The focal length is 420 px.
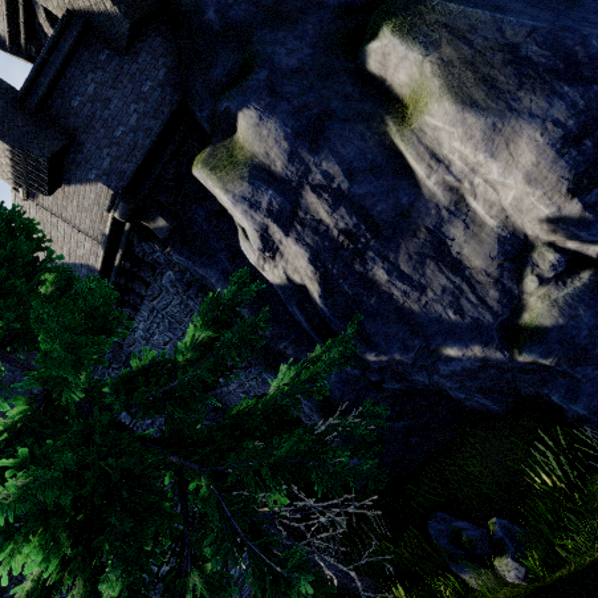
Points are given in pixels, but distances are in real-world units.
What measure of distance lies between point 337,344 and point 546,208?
136 inches

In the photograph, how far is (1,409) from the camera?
20.9 feet

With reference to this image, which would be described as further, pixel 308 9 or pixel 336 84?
pixel 308 9

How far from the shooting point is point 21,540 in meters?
4.16

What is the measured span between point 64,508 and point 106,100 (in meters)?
7.84

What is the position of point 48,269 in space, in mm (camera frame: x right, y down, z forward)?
(-3198, -381, 5578)

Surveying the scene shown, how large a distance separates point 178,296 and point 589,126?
420 inches

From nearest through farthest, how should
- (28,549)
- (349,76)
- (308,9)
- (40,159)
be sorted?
1. (28,549)
2. (349,76)
3. (308,9)
4. (40,159)

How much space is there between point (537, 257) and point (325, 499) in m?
7.93

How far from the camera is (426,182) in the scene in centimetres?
650

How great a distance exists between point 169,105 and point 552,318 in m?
8.27

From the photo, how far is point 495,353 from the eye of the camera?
643 cm

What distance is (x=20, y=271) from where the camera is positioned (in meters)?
4.94

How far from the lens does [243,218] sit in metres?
7.85

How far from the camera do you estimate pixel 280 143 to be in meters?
7.27

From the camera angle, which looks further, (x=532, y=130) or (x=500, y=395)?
(x=500, y=395)

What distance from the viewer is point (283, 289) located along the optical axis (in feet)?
26.0

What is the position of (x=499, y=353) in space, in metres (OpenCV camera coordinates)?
(3.08, 0.83, 6.40)

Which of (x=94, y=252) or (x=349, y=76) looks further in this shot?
(x=94, y=252)

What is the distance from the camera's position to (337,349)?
6339mm

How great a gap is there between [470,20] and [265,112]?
3401mm

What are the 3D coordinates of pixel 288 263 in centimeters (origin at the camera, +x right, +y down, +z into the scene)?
(-18, -66, 769)

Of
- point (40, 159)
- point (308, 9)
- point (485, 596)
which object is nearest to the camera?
point (485, 596)
